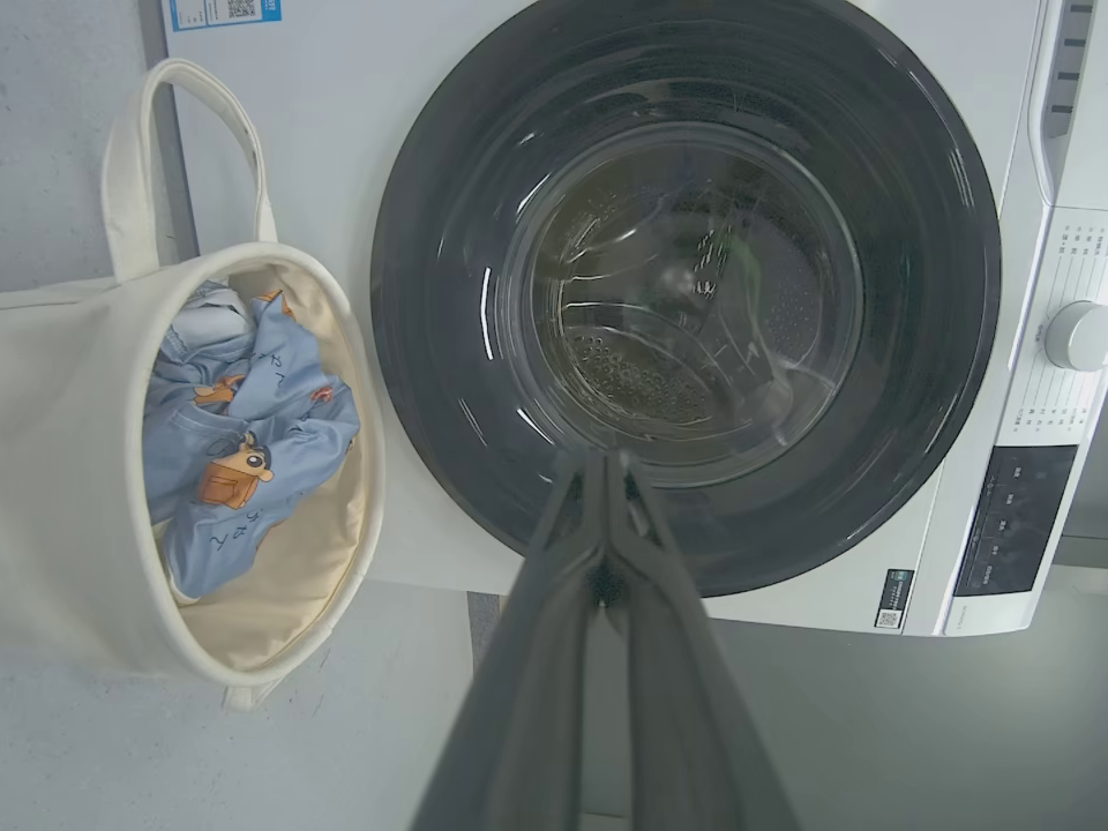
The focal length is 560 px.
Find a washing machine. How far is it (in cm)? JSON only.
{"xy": [738, 232], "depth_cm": 48.9}
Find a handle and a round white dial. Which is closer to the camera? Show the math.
Handle: pixel (127, 192), depth ≈ 30.4 cm
Round white dial: pixel (1080, 338), depth ≈ 43.8 cm
Comparison: 30.4 < 43.8
Closer to the camera: handle
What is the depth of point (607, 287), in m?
0.529
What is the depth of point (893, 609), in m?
0.571
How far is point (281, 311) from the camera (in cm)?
44.3
